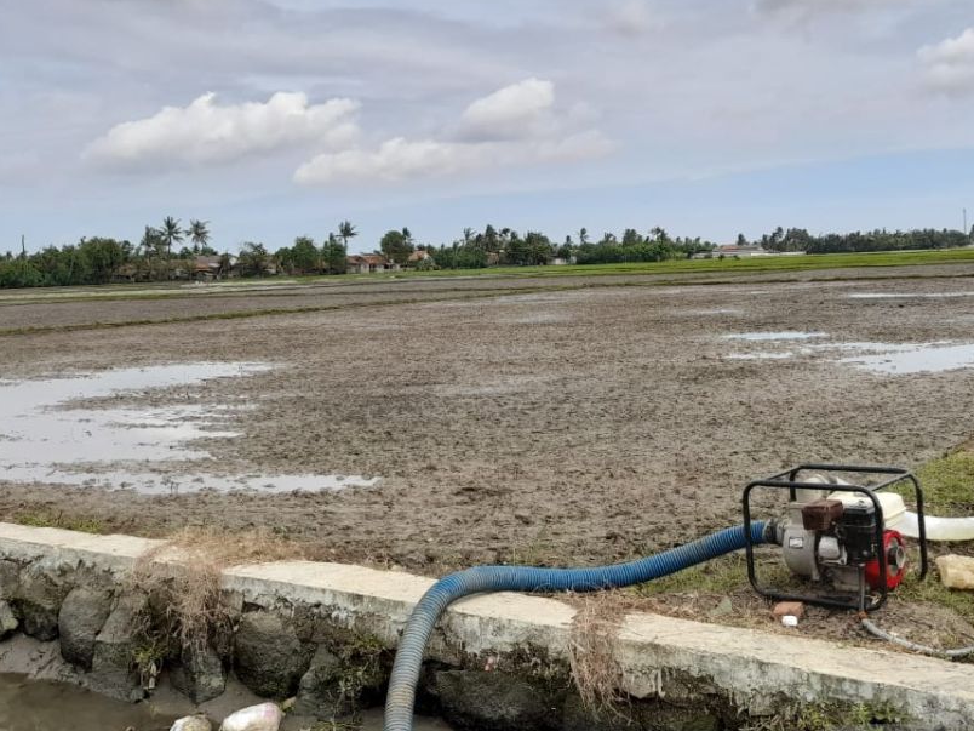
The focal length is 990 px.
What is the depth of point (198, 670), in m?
4.977
